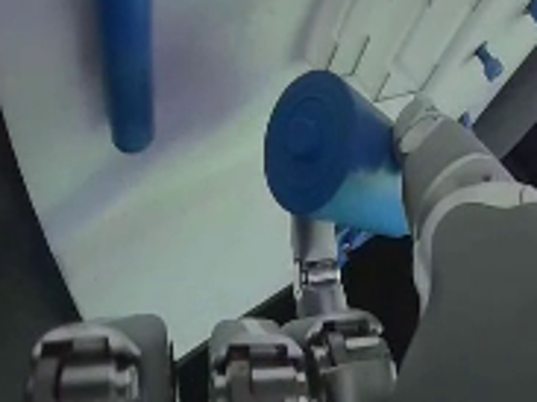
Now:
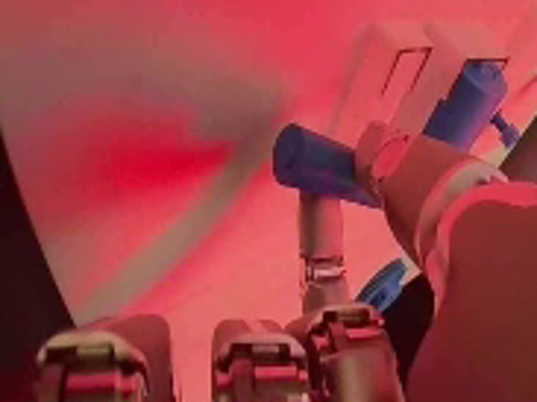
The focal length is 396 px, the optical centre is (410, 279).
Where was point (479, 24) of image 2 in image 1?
out of view
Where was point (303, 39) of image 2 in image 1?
out of view
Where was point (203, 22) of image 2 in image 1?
out of view
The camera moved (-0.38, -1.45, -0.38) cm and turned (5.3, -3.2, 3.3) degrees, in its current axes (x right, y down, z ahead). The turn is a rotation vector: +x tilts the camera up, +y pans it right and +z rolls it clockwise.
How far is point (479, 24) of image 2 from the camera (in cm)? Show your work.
Same point in image 1: out of view, so can't triangulate
Depth by eye ≈ 15.9 cm
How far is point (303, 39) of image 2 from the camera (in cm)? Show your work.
Same point in image 1: out of view, so can't triangulate
Depth by eye ≈ 10.3 cm
